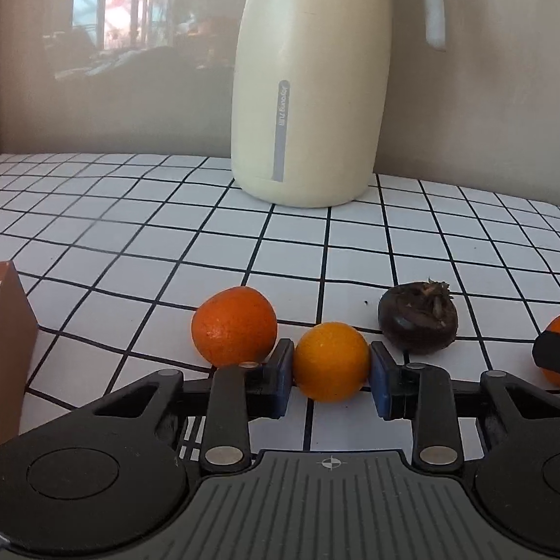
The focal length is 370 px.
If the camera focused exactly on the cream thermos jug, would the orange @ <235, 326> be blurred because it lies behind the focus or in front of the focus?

in front of the focus

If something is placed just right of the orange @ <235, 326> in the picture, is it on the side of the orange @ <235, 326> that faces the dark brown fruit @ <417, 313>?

yes

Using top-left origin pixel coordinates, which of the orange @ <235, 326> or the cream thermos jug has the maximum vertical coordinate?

the orange

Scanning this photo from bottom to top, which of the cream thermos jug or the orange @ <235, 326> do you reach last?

the cream thermos jug

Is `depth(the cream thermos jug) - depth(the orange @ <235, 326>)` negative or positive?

positive

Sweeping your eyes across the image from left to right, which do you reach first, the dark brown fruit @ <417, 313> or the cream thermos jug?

the cream thermos jug

